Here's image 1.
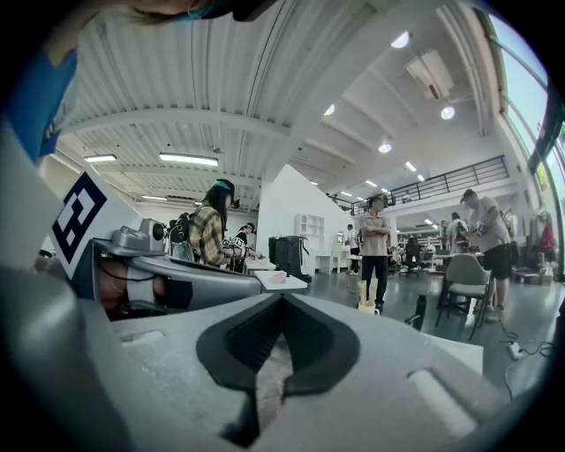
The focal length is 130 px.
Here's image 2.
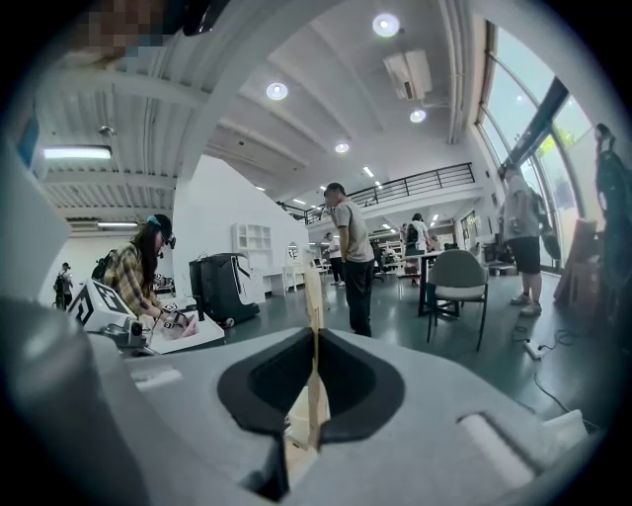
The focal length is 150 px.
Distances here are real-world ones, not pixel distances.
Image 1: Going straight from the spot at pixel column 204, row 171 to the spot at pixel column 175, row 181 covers 1.37 m.
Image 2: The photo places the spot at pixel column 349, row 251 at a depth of 1.30 m.
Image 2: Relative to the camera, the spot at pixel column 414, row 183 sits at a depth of 4.81 m.
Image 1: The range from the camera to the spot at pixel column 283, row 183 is 4.08 m.
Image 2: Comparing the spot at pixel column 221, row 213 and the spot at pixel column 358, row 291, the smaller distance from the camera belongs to the spot at pixel column 358, row 291.
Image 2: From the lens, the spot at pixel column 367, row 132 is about 5.14 m away.
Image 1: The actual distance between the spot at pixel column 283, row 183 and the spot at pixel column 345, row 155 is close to 5.08 m.
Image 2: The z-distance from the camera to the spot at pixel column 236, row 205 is 3.34 m.
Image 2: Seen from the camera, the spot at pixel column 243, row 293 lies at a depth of 2.09 m.
